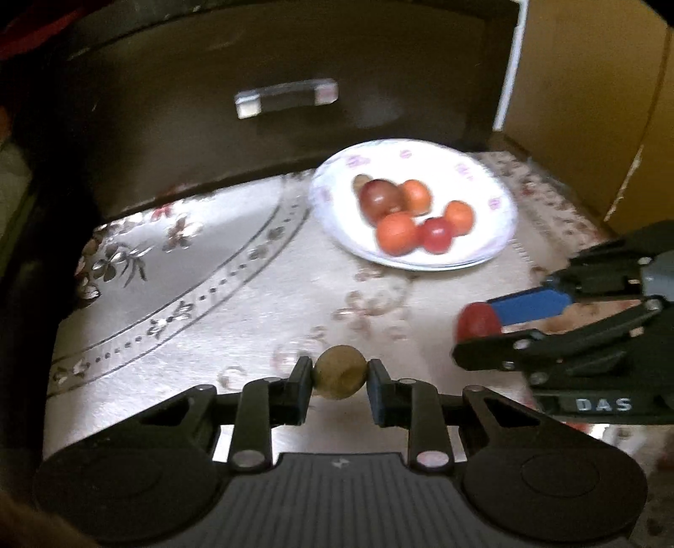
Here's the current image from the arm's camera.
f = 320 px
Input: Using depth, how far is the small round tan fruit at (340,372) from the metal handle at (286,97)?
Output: approx. 23.1 centimetres
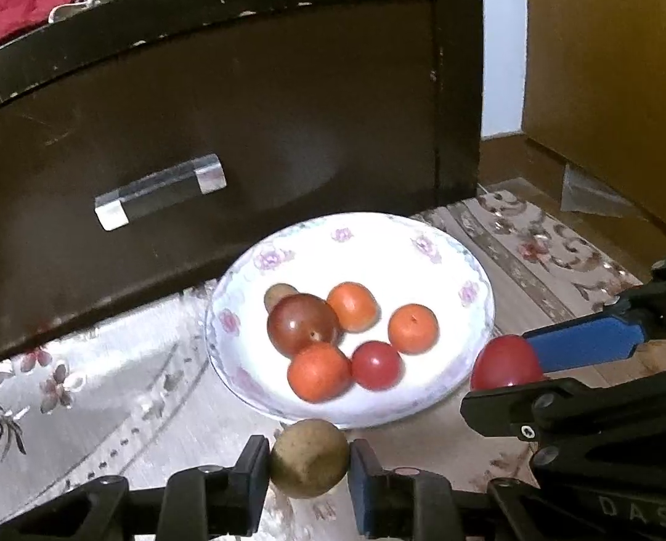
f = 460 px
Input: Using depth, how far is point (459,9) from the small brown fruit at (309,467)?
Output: approx. 33.1 centimetres
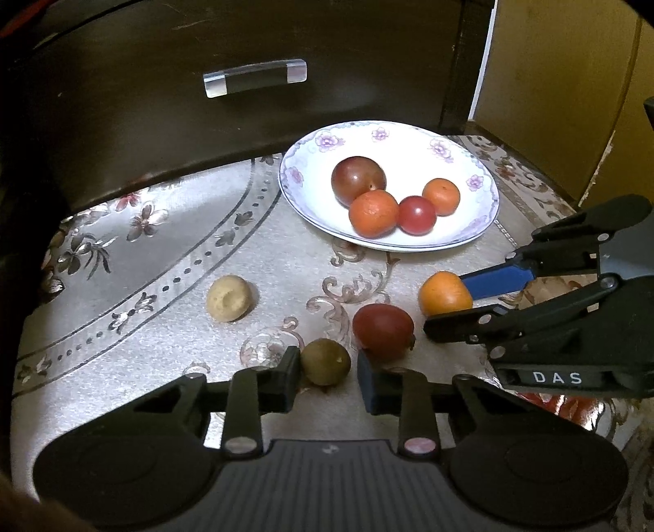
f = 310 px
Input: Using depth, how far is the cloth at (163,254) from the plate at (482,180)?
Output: approx. 27.0 centimetres
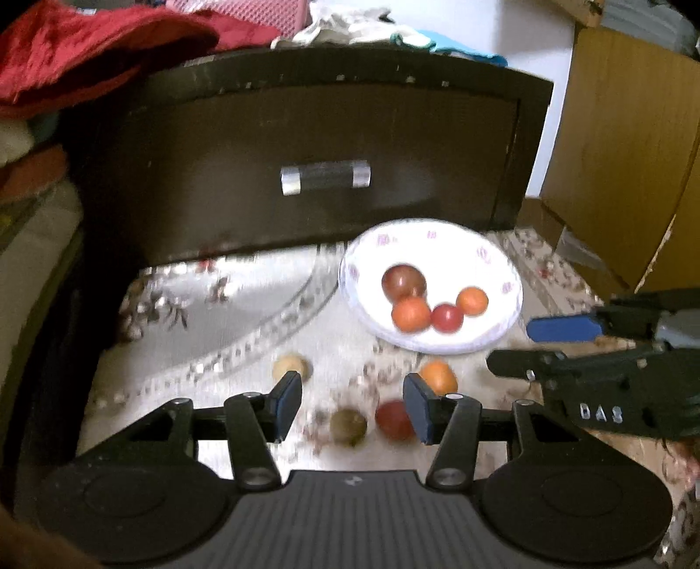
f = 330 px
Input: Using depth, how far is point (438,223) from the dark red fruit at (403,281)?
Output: approx. 11.7 centimetres
